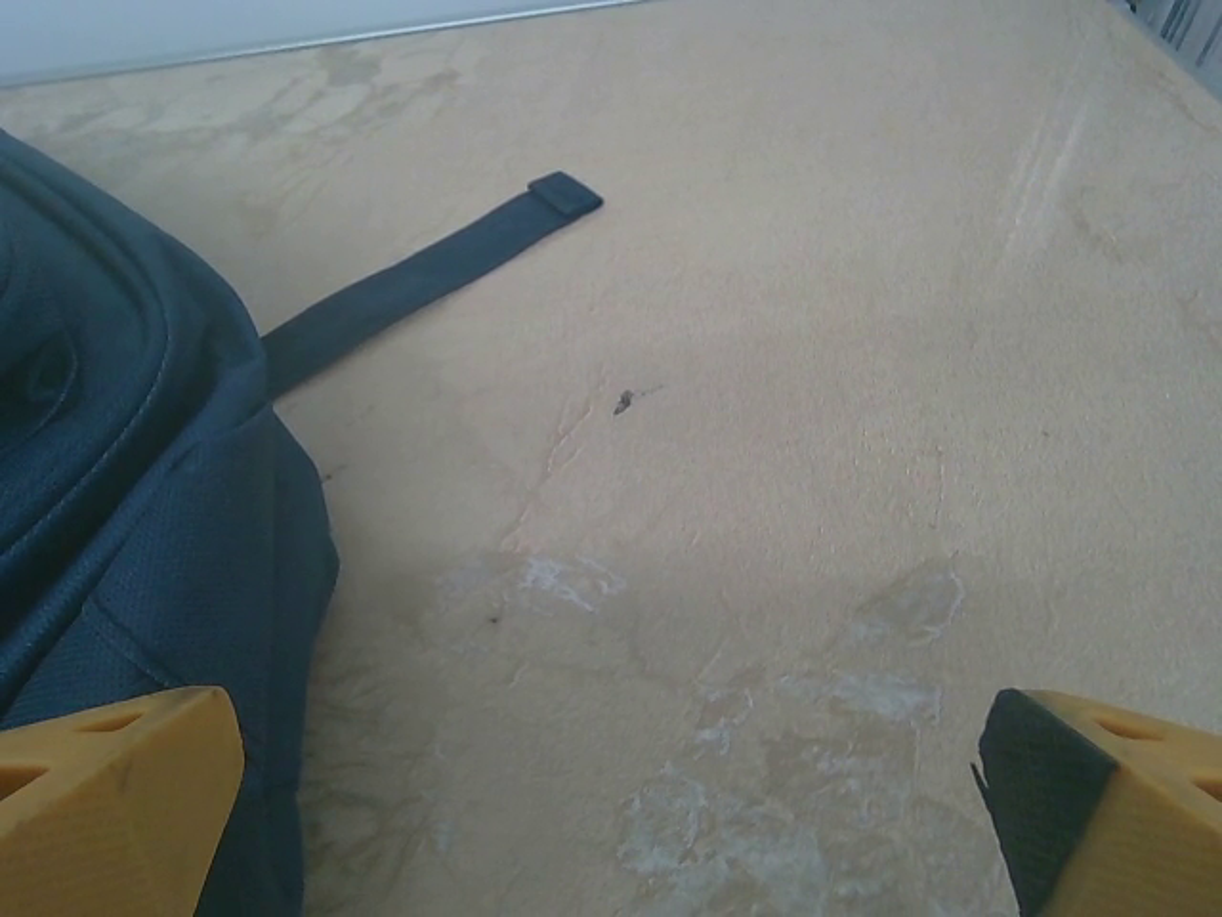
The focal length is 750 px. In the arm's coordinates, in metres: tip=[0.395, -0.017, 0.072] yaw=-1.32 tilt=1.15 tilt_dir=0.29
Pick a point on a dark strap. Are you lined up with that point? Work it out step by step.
Dark strap: pixel (316, 339)
Spot straight below the gripper: (638, 836)
Gap right in the picture ~ -0.098 m
Gap up in the picture ~ 0.139 m
Picture right, in the arm's axes = (cos(yaw), sin(yaw)) = (cos(-1.32), sin(-1.32)) = (0.248, -0.969)
Picture up, in the arm's axes = (-sin(yaw), cos(yaw)) = (0.969, 0.248)
Move = gap right * picture right + gap up * picture up = -0.098 * (0.248, -0.969) + 0.139 * (0.969, 0.248) = (0.110, 0.129) m
New position = tip + move = (0.395, -0.017) + (0.110, 0.129) = (0.505, 0.112) m
Length of the move = sqrt(0.110**2 + 0.129**2) = 0.170 m
Lined up (within 0.02 m)? 0.170 >= 0.02, so no
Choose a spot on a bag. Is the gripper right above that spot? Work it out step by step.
Bag: pixel (167, 554)
Spot straight below the gripper: (638, 836)
Gap right in the picture ~ -0.070 m
Gap up in the picture ~ 0.027 m
Picture right, in the arm's axes = (cos(yaw), sin(yaw)) = (cos(-1.32), sin(-1.32)) = (0.248, -0.969)
Picture up, in the arm's axes = (-sin(yaw), cos(yaw)) = (0.969, 0.248)
Move = gap right * picture right + gap up * picture up = -0.070 * (0.248, -0.969) + 0.027 * (0.969, 0.248) = (0.009, 0.075) m
New position = tip + move = (0.395, -0.017) + (0.009, 0.075) = (0.404, 0.058) m
Length of the move = sqrt(0.009**2 + 0.075**2) = 0.076 m
Lined up (within 0.02 m)? 0.076 >= 0.02, so no
